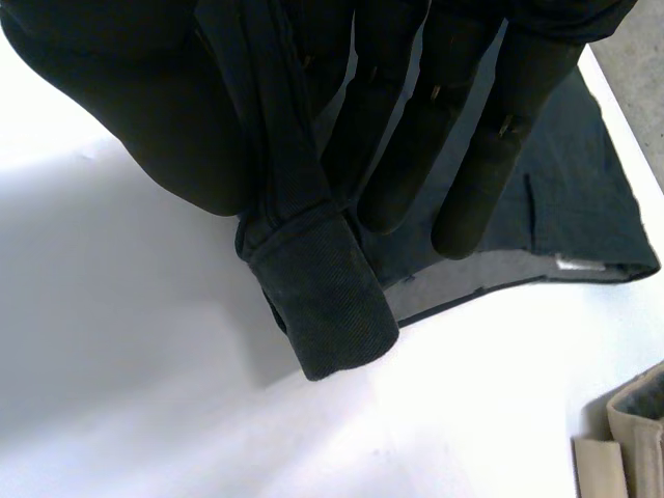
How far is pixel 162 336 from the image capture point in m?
0.155

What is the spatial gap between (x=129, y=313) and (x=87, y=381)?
0.026 metres

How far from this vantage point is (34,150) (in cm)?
15.0

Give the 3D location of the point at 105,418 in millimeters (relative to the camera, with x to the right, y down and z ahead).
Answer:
(-78, 60, 141)

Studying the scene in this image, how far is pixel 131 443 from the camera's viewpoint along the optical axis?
0.143 metres

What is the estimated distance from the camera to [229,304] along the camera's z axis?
0.551 feet

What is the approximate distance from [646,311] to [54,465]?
15.72 inches

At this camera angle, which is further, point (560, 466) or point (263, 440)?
point (560, 466)

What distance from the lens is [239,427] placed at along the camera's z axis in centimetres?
16.0

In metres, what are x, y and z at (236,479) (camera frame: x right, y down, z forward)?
(-0.035, 0.090, 0.156)

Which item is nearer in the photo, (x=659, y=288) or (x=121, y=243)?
(x=121, y=243)

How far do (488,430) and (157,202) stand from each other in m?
0.200

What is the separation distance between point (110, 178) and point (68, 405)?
8.3cm

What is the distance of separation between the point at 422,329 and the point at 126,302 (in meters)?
0.140

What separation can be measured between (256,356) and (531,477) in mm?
171

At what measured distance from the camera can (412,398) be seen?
7.80 inches

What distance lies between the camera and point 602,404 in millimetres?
265

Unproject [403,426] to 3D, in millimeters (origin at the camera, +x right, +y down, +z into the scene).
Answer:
(35, 86, 193)

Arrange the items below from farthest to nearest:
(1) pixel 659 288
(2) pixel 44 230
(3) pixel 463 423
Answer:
(1) pixel 659 288 → (3) pixel 463 423 → (2) pixel 44 230

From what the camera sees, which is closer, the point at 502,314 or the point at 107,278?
the point at 107,278

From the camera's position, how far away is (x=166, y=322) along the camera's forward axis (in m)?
0.156

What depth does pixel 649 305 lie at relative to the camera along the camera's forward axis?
33.3 centimetres

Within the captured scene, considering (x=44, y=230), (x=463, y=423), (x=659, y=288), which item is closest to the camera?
(x=44, y=230)
